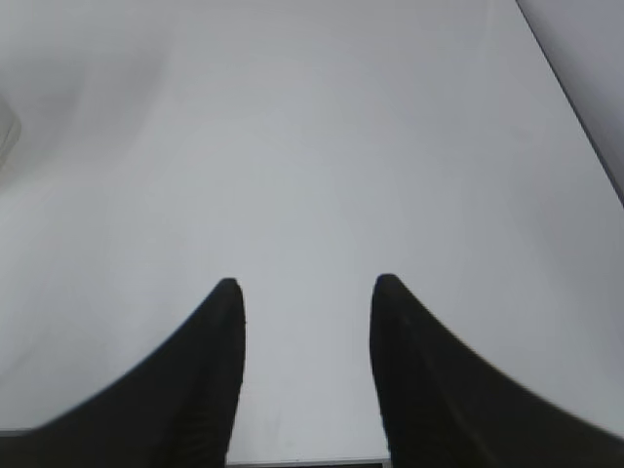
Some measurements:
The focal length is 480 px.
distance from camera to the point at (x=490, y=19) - 528 mm
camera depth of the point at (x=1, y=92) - 476 mm
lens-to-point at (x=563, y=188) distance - 385 mm
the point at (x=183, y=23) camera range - 530 mm
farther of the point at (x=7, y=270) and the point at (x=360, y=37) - the point at (x=360, y=37)
